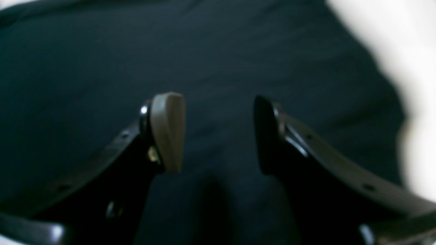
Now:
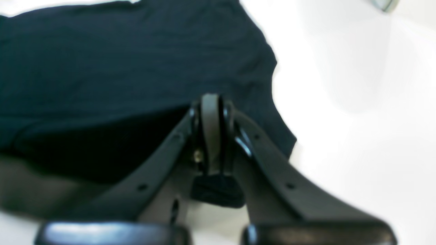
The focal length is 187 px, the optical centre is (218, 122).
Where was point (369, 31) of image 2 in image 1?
out of view
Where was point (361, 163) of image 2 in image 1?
out of view
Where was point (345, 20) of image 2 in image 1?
out of view
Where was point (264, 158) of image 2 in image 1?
on the gripper
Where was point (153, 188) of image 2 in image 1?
on the gripper
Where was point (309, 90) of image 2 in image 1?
out of view
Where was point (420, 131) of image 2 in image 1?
out of view
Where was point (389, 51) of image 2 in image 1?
out of view
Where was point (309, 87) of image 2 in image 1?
out of view
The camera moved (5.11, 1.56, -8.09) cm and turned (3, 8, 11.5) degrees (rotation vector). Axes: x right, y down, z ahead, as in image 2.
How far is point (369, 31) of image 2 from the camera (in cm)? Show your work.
Match in image 1: out of view, so can't triangulate
Depth by eye ≈ 32.6 cm
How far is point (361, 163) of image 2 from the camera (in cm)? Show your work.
Match in image 1: out of view, so can't triangulate
Depth by eye ≈ 21.0 cm
